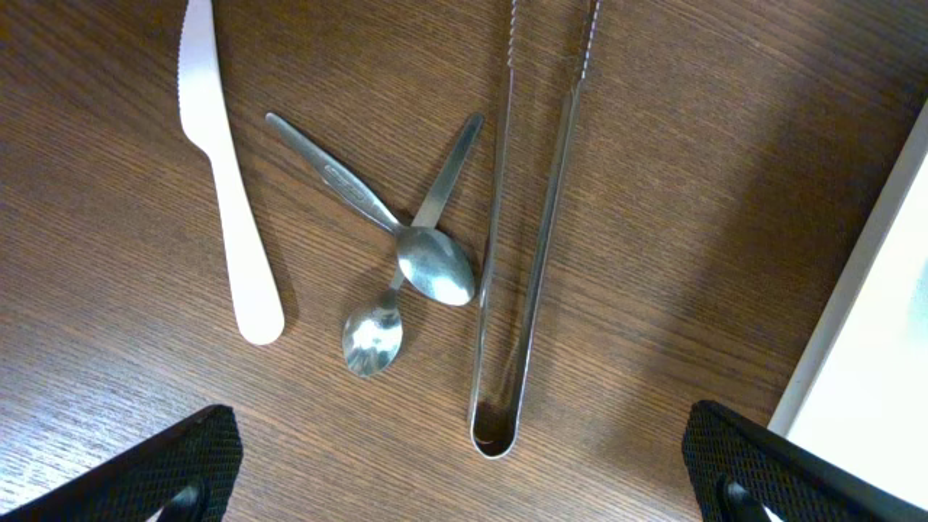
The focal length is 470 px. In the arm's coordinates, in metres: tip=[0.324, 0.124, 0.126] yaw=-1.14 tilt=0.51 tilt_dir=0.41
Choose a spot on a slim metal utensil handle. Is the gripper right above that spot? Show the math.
Slim metal utensil handle: pixel (495, 448)
Where the gripper would land: (459, 346)
Offset right in the image ≈ 0.018 m
Offset up in the image ≈ -0.050 m
Image right, in the arm's axes = (cos(yaw), sin(yaw)) = (cos(-1.14), sin(-1.14)) = (0.418, -0.909)
Image up, in the arm's axes = (-sin(yaw), cos(yaw)) = (0.909, 0.418)
Move = offset right · image right + offset up · image up = 0.018 · (0.418, -0.909) + (-0.050) · (0.909, 0.418) = (-0.038, -0.037) m
New position = tip + move = (0.324, 0.124) + (-0.038, -0.037) = (0.286, 0.087) m
Distance to move = √((-0.038)² + (-0.037)²) = 0.053 m
Lined up (within 0.02 m)? 0.053 ≥ 0.02, so no
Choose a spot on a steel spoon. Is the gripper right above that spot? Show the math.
Steel spoon: pixel (429, 254)
Where the gripper would land: (459, 346)
Offset right in the image ≈ -0.014 m
Offset up in the image ≈ 0.044 m
Image right, in the arm's axes = (cos(yaw), sin(yaw)) = (cos(-1.14), sin(-1.14)) = (0.418, -0.909)
Image up, in the arm's axes = (-sin(yaw), cos(yaw)) = (0.909, 0.418)
Move = offset right · image right + offset up · image up = -0.014 · (0.418, -0.909) + 0.044 · (0.909, 0.418) = (0.034, 0.031) m
New position = tip + move = (0.324, 0.124) + (0.034, 0.031) = (0.358, 0.155) m
Distance to move = √(0.034² + 0.031²) = 0.046 m
Lined up (within 0.02 m)? 0.046 ≥ 0.02, so no
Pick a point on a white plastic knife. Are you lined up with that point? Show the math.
White plastic knife: pixel (205, 121)
Where the gripper would land: (459, 346)
Offset right in the image ≈ -0.123 m
Offset up in the image ≈ 0.108 m
Image right, in the arm's axes = (cos(yaw), sin(yaw)) = (cos(-1.14), sin(-1.14)) = (0.418, -0.909)
Image up, in the arm's axes = (-sin(yaw), cos(yaw)) = (0.909, 0.418)
Move = offset right · image right + offset up · image up = -0.123 · (0.418, -0.909) + 0.108 · (0.909, 0.418) = (0.047, 0.157) m
New position = tip + move = (0.324, 0.124) + (0.047, 0.157) = (0.371, 0.281) m
Distance to move = √(0.047² + 0.157²) = 0.164 m
Lined up (within 0.02 m)? 0.164 ≥ 0.02, so no
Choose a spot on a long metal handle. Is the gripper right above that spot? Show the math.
Long metal handle: pixel (340, 179)
Where the gripper would land: (459, 346)
Offset right in the image ≈ -0.059 m
Offset up in the image ≈ 0.081 m
Image right, in the arm's axes = (cos(yaw), sin(yaw)) = (cos(-1.14), sin(-1.14)) = (0.418, -0.909)
Image up, in the arm's axes = (-sin(yaw), cos(yaw)) = (0.909, 0.418)
Move = offset right · image right + offset up · image up = -0.059 · (0.418, -0.909) + 0.081 · (0.909, 0.418) = (0.049, 0.087) m
New position = tip + move = (0.324, 0.124) + (0.049, 0.087) = (0.373, 0.211) m
Distance to move = √(0.049² + 0.087²) = 0.100 m
Lined up (within 0.02 m)? 0.100 ≥ 0.02, so no
